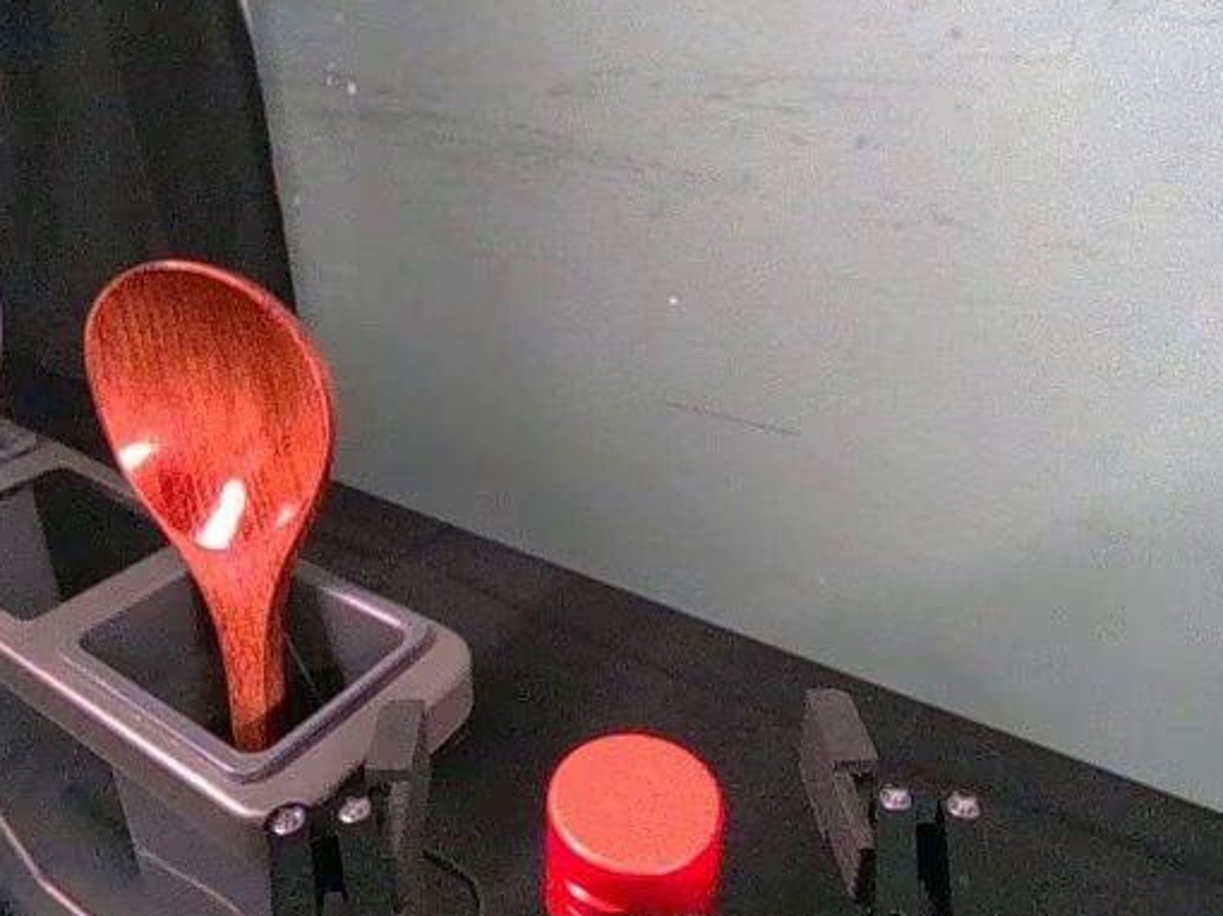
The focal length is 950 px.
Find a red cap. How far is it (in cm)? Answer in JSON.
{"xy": [636, 830], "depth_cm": 14.9}
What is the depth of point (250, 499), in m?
0.219
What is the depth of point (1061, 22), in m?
0.541
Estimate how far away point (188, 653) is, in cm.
22.5
